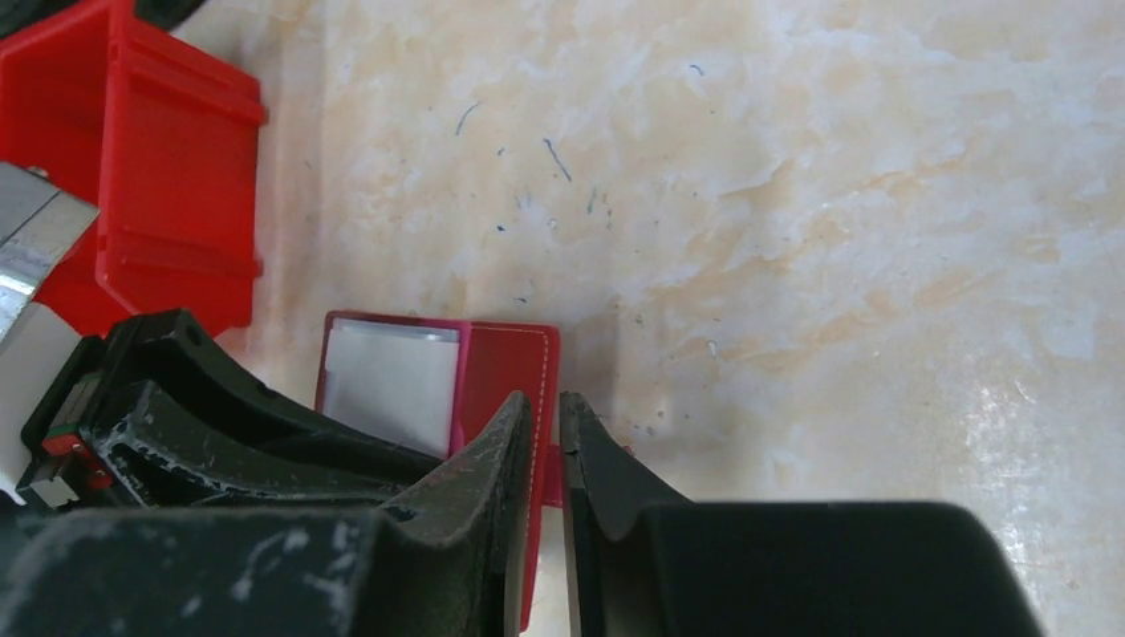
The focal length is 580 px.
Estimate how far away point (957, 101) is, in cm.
18.5
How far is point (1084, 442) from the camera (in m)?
0.166
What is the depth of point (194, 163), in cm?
28.9
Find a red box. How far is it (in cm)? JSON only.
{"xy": [134, 116], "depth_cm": 26.0}
